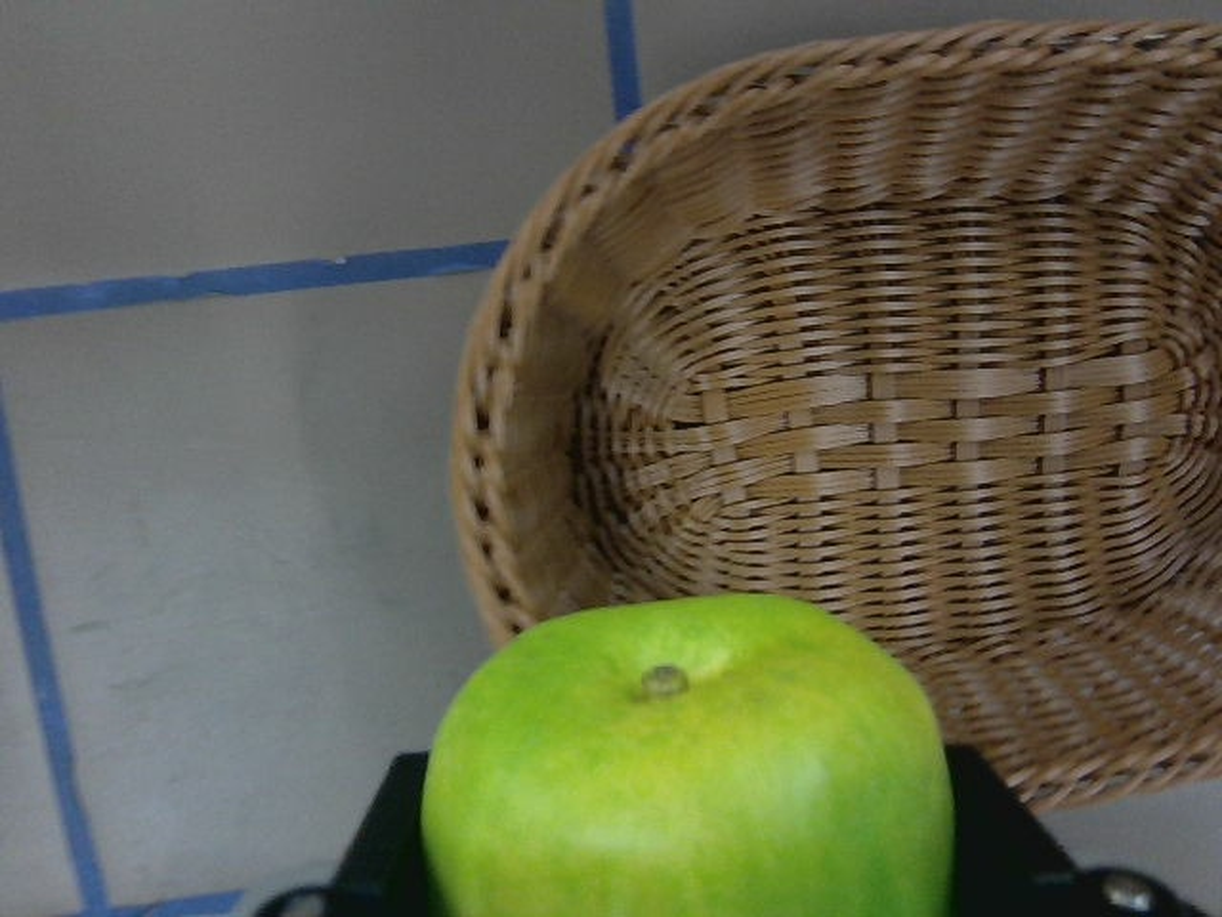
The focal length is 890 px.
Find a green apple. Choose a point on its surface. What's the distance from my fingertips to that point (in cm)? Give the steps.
Where the fingertips would meet: pixel (680, 778), depth ~ 16.0 cm
Green apple: pixel (722, 755), depth ~ 11.6 cm
Ahead = object depth - fingertip depth = 11.6 - 16.0 = -4.4 cm
Right of the fingertips ~ 0.2 cm
Down from the fingertips ~ -1.9 cm
Distance = sqrt(ahead**2 + right**2 + down**2) = sqrt((-4.4)**2 + 0.2**2 + (-1.9)**2) = 4.8 cm
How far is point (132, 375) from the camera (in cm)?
31.4
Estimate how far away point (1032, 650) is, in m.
0.34
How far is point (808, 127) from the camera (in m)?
0.28
